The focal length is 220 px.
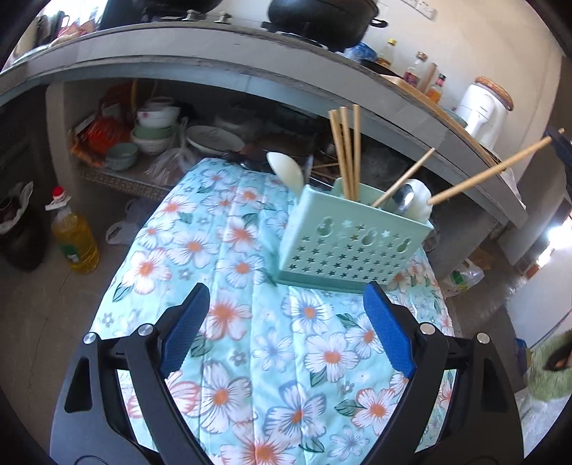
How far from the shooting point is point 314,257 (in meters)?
0.268

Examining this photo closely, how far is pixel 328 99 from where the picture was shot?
30.6 centimetres

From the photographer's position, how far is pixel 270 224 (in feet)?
1.173

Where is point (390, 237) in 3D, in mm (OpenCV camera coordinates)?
(128, 12, 251)

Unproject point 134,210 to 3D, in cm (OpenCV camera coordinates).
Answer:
(-68.8, -7.9, 81.4)

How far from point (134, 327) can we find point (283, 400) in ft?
0.558

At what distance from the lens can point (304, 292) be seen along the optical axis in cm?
28.5

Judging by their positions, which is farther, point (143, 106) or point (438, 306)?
point (143, 106)

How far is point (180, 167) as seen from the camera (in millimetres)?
541

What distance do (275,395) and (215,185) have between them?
34.3 cm

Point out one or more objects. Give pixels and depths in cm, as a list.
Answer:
- star-perforated holder [353,235]: 25.0 cm

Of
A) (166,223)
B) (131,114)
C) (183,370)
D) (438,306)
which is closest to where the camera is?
(183,370)

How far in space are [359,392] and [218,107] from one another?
3.107 feet

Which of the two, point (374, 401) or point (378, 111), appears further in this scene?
point (378, 111)

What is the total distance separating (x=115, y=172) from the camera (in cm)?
49.1

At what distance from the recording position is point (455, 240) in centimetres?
60.3

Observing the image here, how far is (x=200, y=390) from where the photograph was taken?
0.149 meters

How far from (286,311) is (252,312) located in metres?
0.043
